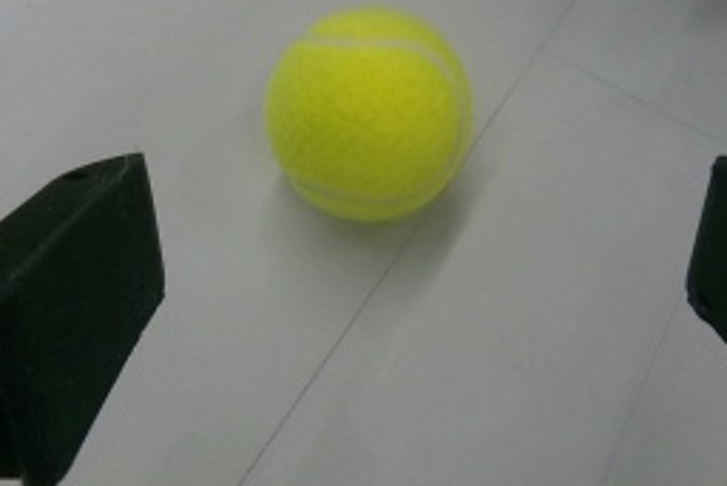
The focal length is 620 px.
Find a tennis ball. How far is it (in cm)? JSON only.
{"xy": [373, 115], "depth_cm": 17.1}
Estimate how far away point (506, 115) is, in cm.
25.0
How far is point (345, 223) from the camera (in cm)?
22.1
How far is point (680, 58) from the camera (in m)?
0.273
